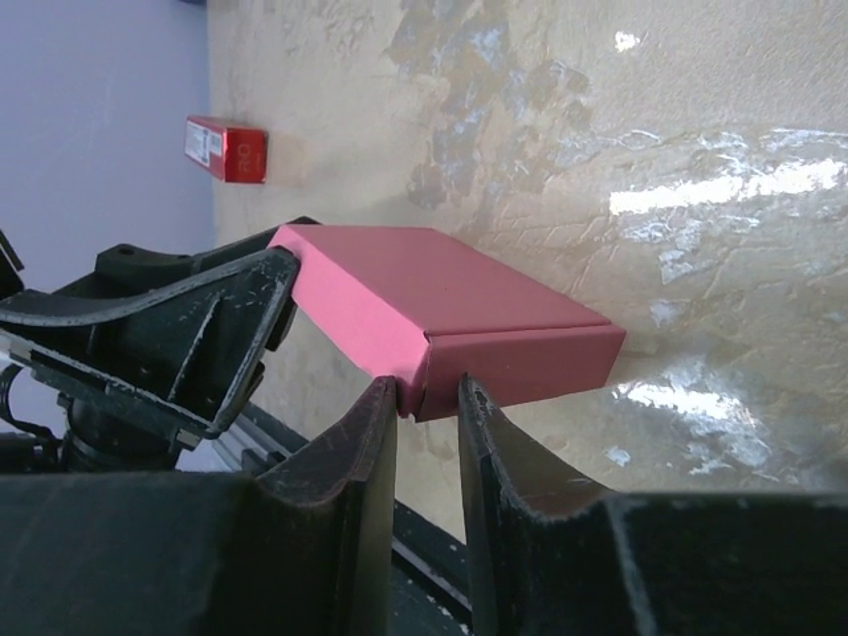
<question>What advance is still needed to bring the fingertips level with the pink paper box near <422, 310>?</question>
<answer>roughly 0.019 m</answer>
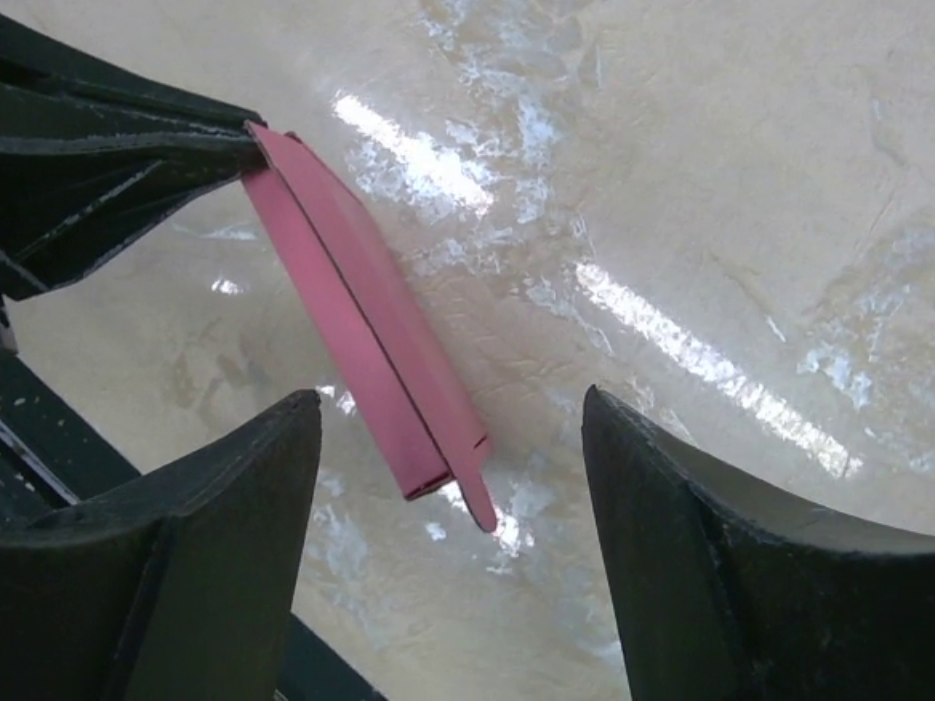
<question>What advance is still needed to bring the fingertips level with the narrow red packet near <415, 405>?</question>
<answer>roughly 0.026 m</answer>
